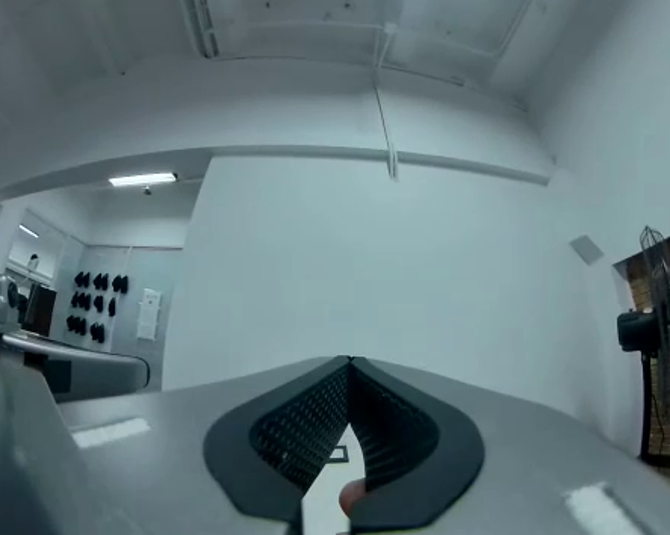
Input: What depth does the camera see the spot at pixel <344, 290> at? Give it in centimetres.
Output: 95.2 centimetres
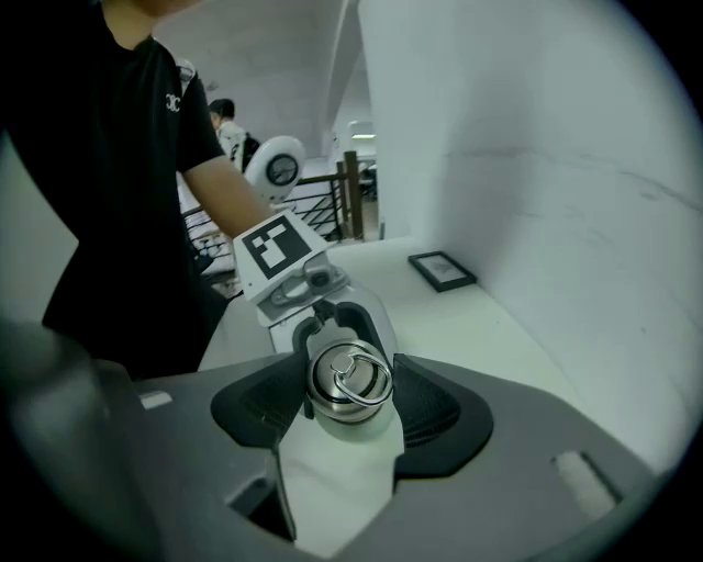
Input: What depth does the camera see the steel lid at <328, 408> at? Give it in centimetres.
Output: 8.2 centimetres
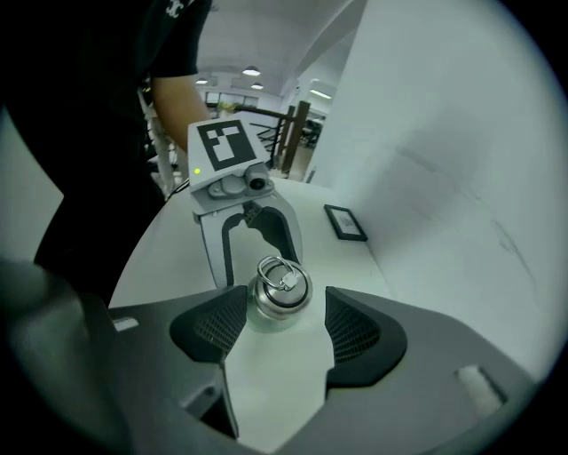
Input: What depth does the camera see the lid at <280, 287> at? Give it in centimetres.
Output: 10.9 centimetres
